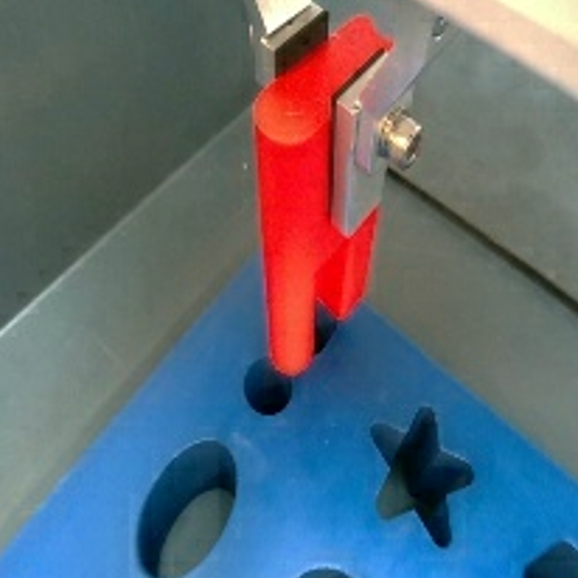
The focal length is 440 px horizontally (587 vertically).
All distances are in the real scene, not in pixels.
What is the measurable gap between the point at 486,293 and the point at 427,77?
0.412ft

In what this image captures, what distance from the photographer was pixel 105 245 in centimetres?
29.4

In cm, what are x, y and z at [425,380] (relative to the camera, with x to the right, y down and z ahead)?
(6.5, 3.3, 20.8)

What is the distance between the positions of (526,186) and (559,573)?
0.611ft

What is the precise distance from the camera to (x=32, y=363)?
0.25 meters

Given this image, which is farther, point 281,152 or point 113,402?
point 113,402

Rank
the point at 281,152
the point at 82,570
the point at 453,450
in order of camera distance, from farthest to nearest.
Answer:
the point at 453,450
the point at 82,570
the point at 281,152

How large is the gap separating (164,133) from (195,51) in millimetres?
49

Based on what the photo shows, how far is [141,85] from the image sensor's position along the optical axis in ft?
0.94

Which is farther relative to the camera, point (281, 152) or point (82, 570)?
point (82, 570)

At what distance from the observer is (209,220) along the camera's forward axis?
309 mm

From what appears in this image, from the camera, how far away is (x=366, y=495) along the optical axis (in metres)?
0.18

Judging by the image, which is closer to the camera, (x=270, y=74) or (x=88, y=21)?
(x=270, y=74)

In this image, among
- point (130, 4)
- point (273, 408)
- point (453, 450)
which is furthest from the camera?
point (130, 4)

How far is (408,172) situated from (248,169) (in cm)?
12.3

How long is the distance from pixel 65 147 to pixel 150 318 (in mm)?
91

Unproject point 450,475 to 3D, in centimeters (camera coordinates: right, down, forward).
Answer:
(7.4, 6.4, 20.1)

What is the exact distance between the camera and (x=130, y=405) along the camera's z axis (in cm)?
19.4

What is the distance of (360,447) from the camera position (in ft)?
0.63

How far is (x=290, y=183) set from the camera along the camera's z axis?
0.406 feet

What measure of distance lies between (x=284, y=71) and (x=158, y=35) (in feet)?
0.64

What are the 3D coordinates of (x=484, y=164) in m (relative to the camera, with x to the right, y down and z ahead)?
(0.140, -0.067, 0.306)

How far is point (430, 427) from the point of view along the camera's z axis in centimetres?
20.4
